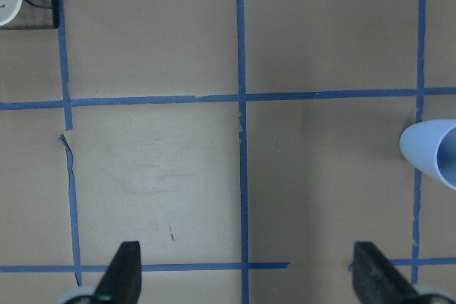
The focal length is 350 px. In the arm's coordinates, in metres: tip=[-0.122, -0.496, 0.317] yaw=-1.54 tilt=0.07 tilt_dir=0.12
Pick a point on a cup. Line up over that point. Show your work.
Cup: pixel (428, 141)
Going straight down, the gripper lands at: (229, 156)
Offset right in the image ≈ 0.222 m
Offset up in the image ≈ 0.024 m
Image right, in the arm's axes = (cos(yaw), sin(yaw)) = (cos(-1.54), sin(-1.54)) = (0.031, -1.000)
Image up, in the arm's axes = (-sin(yaw), cos(yaw)) = (1.000, 0.031)
Move = offset right × image right + offset up × image up = 0.222 × (0.031, -1.000) + 0.024 × (1.000, 0.031) = (0.031, -0.221) m
Goal = tip + move = (-0.122, -0.496) + (0.031, -0.221) = (-0.091, -0.717) m
Distance to move = √(0.031² + (-0.221)²) = 0.223 m
Lined up already (within 0.02 m)? 0.223 ≥ 0.02, so no
